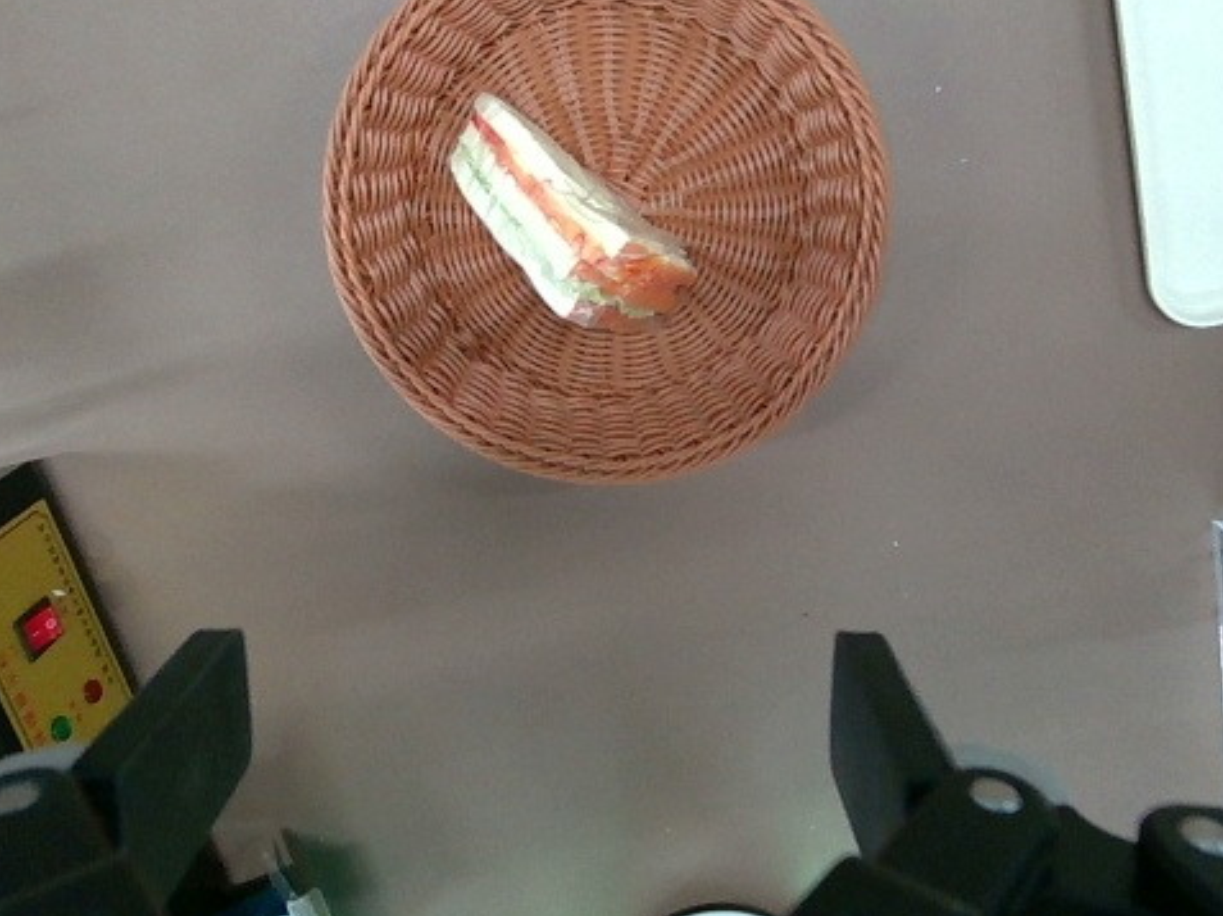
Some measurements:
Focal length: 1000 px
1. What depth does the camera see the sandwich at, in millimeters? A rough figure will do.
around 463 millimetres
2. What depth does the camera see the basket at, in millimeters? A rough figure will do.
around 561 millimetres
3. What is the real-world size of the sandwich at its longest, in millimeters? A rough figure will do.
around 140 millimetres
